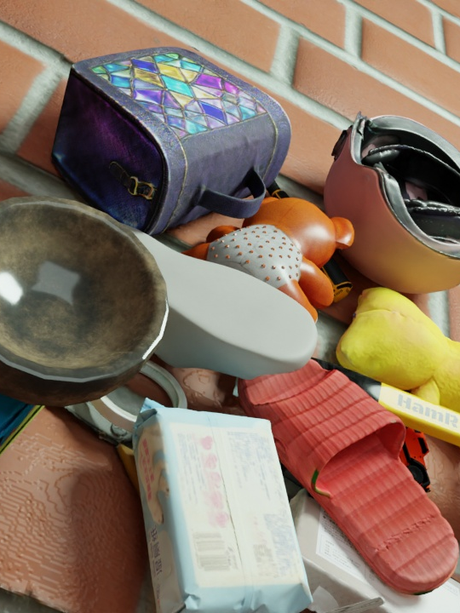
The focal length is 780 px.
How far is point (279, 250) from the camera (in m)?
0.778
